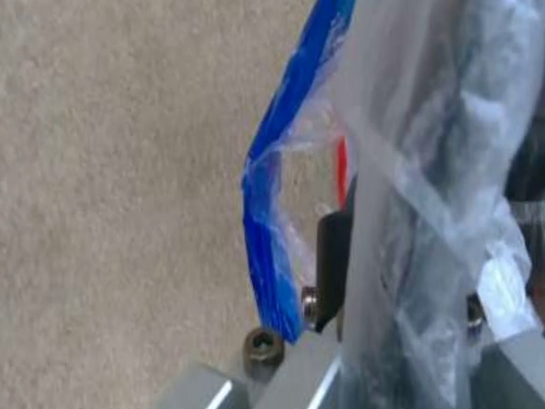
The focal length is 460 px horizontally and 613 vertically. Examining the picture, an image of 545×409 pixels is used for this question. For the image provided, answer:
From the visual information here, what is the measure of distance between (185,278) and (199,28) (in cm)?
16.0

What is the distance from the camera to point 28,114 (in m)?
0.391

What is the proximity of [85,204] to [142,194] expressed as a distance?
4.4 centimetres

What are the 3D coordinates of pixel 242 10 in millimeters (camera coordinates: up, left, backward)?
(127, 25, -409)

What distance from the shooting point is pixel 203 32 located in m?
0.406

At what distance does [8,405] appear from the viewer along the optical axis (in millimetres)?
392

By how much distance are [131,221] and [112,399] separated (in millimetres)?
111

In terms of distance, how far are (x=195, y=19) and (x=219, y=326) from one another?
198 millimetres

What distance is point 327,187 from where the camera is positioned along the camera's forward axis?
418 mm

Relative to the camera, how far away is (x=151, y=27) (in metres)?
0.401

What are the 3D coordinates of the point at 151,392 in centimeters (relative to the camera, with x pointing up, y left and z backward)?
(-11.8, 9.9, -40.3)

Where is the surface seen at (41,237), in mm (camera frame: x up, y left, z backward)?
(-19, 181, -393)

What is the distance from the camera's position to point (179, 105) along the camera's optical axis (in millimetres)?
404

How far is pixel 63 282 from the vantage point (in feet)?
1.296

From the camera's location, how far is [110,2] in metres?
0.397

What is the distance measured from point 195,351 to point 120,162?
134 mm

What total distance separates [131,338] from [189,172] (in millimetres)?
114

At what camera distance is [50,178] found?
0.393m
